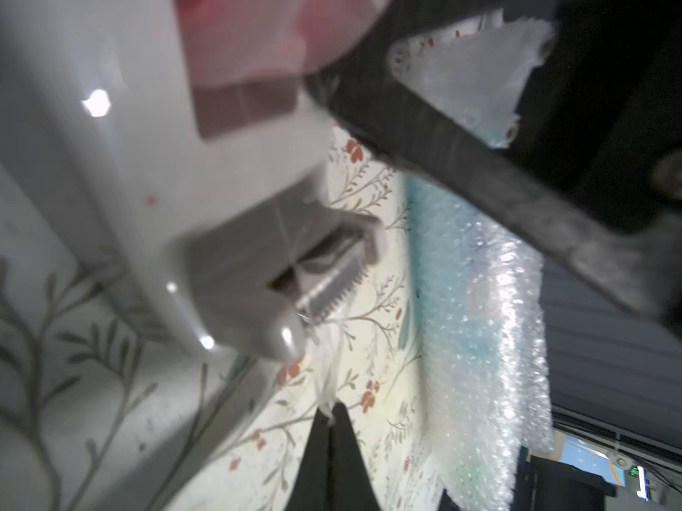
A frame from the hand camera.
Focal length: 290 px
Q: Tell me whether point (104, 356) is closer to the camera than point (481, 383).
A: Yes
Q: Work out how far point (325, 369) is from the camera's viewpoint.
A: 12.6 centimetres from the camera.
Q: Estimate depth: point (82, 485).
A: 5.9 centimetres from the camera.
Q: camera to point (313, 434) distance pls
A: Around 7.8 centimetres.
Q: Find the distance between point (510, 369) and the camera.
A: The camera is 17.6 centimetres from point (510, 369).
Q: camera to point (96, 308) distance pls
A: It's 5.8 centimetres away.
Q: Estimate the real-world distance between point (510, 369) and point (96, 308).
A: My estimate is 20.0 centimetres.
